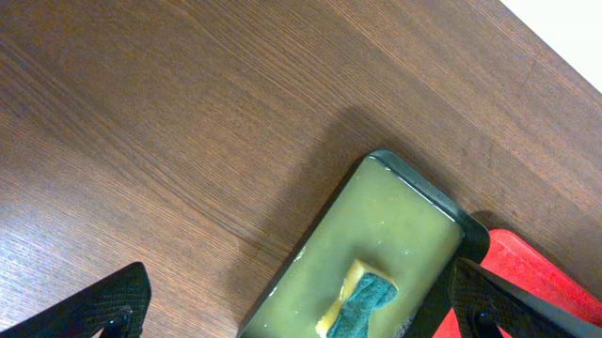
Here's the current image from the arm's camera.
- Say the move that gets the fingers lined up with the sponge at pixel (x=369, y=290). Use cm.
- right: 7.3 centimetres, then down: 19.2 centimetres
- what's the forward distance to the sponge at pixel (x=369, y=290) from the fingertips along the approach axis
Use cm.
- ~17.0 centimetres
